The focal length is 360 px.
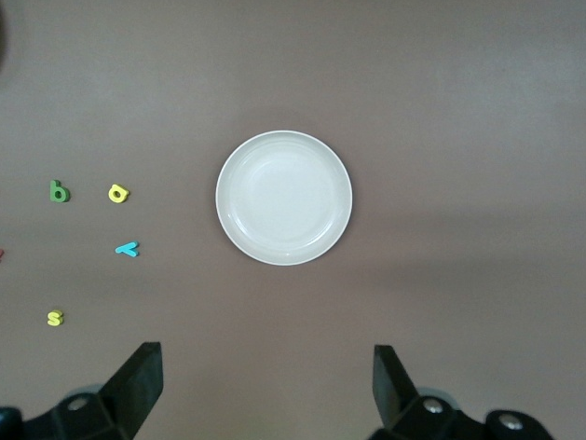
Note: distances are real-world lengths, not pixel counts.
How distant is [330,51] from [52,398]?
0.739 meters

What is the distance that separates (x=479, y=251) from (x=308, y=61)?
0.386m

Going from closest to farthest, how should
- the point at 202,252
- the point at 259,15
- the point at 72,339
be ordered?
the point at 259,15
the point at 202,252
the point at 72,339

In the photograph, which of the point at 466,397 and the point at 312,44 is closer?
the point at 312,44

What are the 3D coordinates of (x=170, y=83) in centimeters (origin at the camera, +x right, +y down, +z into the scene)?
(-17.7, -19.6, 51.7)

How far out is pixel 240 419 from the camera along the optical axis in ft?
2.070

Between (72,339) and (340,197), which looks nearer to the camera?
(340,197)

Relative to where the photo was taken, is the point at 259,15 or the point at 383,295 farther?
the point at 383,295

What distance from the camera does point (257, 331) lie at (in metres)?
0.595

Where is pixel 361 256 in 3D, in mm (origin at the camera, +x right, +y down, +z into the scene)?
(106, 58, 565)

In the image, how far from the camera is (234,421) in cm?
63.3

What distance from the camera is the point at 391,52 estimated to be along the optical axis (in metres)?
0.503

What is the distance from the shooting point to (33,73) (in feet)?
1.698

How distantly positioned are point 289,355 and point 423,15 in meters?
0.553

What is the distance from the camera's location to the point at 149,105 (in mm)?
524

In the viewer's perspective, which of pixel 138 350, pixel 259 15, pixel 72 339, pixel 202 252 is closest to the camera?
pixel 138 350

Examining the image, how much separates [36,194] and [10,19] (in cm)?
24.6

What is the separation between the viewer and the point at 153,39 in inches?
19.87

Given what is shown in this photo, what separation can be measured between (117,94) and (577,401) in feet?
2.917

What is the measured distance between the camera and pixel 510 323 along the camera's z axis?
582 mm

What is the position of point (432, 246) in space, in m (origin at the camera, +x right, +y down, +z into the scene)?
(0.217, 0.041, 0.559)

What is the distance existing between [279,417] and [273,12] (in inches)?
25.43

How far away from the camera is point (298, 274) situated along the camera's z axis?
57.3 cm
